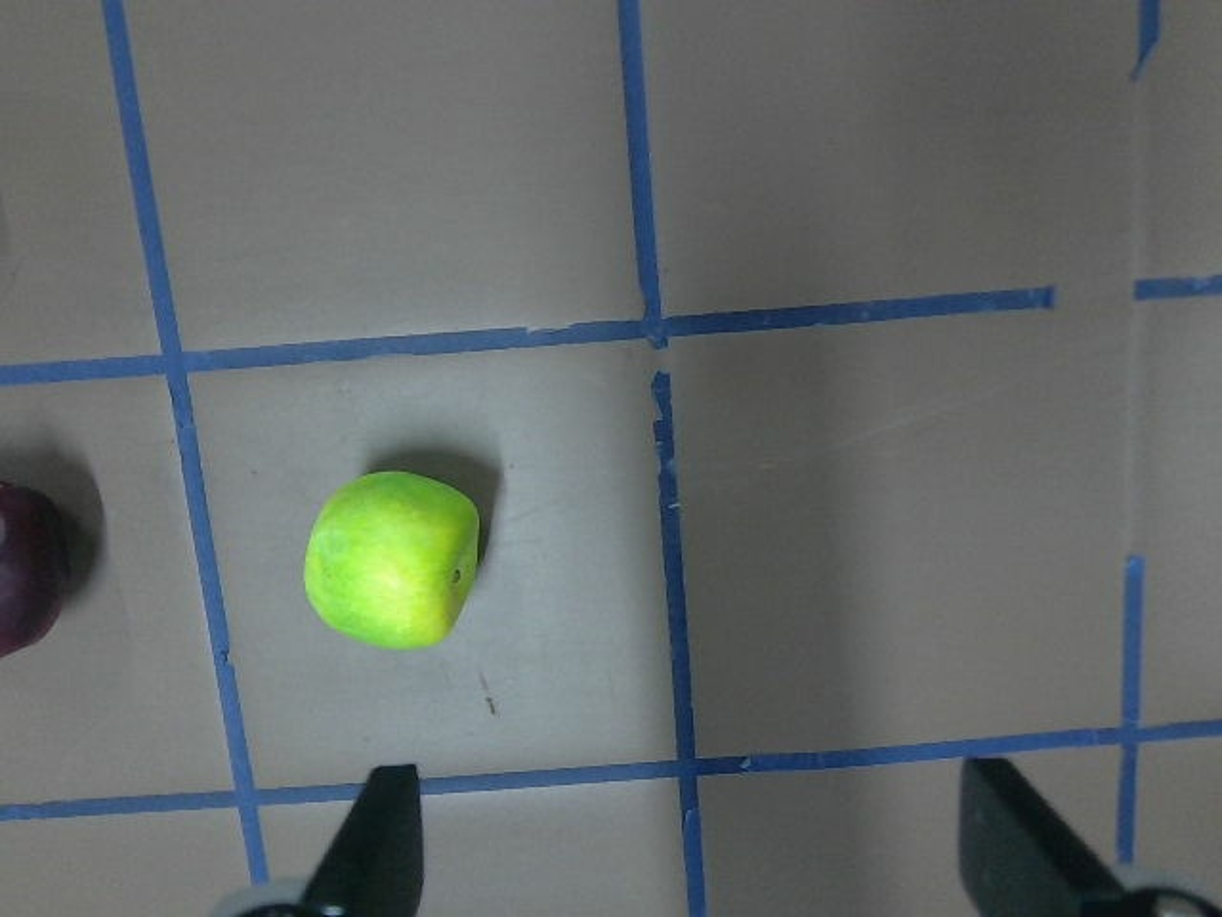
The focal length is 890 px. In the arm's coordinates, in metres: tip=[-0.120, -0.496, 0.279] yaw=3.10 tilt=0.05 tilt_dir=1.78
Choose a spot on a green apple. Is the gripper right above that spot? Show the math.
Green apple: at (396, 533)
Spot straight below the gripper: (637, 482)
Error right in the image ≈ -0.108 m
Error up in the image ≈ -0.008 m
Image right, in the arm's axes = (cos(yaw), sin(yaw)) = (cos(3.10), sin(3.10)) = (-0.999, 0.042)
Image up, in the arm's axes = (-sin(yaw), cos(yaw)) = (-0.042, -0.999)
Move = error right * image right + error up * image up = -0.108 * (-0.999, 0.042) + (-0.008) * (-0.042, -0.999) = (0.108, 0.003) m
New position = tip + move = (-0.120, -0.496) + (0.108, 0.003) = (-0.012, -0.493) m
Length of the move = sqrt(0.108^2 + 0.003^2) = 0.108 m
Lined up (within 0.02 m)? 0.108 >= 0.02, so no
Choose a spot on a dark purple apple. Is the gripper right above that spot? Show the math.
Dark purple apple: at (31, 526)
Spot straight below the gripper: (637, 482)
Error right in the image ≈ -0.288 m
Error up in the image ≈ -0.009 m
Image right, in the arm's axes = (cos(yaw), sin(yaw)) = (cos(3.10), sin(3.10)) = (-0.999, 0.042)
Image up, in the arm's axes = (-sin(yaw), cos(yaw)) = (-0.042, -0.999)
Move = error right * image right + error up * image up = -0.288 * (-0.999, 0.042) + (-0.009) * (-0.042, -0.999) = (0.288, -0.003) m
New position = tip + move = (-0.120, -0.496) + (0.288, -0.003) = (0.168, -0.499) m
Length of the move = sqrt(0.288^2 + (-0.003)^2) = 0.288 m
Lined up (within 0.02 m)? 0.288 >= 0.02, so no
